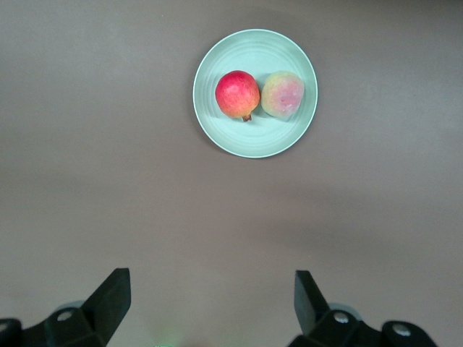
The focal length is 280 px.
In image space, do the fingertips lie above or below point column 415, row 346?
above

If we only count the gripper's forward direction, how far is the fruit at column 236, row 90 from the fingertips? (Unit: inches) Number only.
12.1

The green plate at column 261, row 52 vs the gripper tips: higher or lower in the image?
higher

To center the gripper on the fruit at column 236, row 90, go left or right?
right

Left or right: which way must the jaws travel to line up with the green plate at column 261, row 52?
right

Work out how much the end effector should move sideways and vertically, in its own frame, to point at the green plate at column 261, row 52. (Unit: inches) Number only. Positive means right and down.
2.6, -9.5

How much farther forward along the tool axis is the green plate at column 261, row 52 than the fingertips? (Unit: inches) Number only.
14.7

